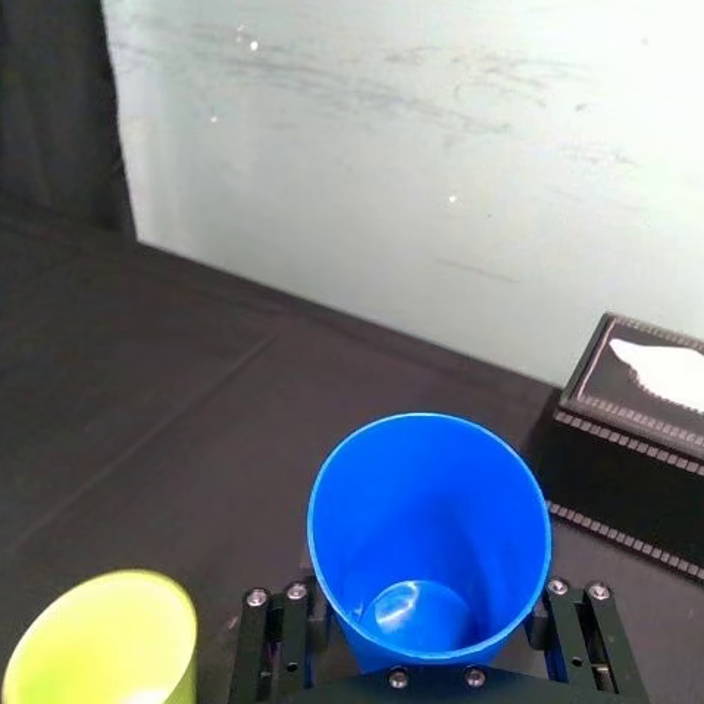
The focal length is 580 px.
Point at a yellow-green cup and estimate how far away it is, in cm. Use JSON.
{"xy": [102, 645], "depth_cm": 24.1}
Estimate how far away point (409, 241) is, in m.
0.811
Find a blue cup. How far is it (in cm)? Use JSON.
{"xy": [431, 544], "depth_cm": 18.7}
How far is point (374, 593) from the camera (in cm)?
19.4
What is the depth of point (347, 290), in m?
0.909
